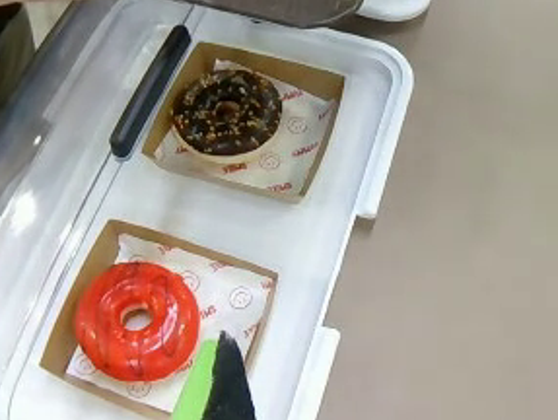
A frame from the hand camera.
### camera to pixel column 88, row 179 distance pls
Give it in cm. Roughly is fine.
Maybe 59 cm.

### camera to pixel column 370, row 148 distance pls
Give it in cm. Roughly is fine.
Maybe 60 cm.

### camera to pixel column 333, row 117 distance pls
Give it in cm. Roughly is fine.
Maybe 61 cm.

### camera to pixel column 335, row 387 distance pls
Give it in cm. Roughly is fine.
Maybe 51 cm.

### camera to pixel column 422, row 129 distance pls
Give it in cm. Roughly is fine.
Maybe 62 cm.

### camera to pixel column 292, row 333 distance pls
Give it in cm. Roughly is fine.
Maybe 53 cm.

